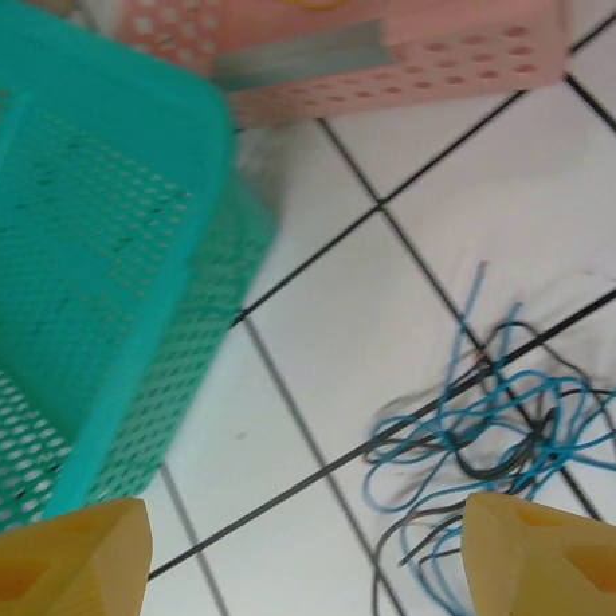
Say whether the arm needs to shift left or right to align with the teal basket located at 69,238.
Left

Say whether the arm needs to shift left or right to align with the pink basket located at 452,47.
Right

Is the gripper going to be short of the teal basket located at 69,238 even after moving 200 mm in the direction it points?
Yes

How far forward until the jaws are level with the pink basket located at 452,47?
About 167 mm

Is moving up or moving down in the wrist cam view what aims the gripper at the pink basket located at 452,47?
Up

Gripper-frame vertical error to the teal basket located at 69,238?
Down: 42 mm

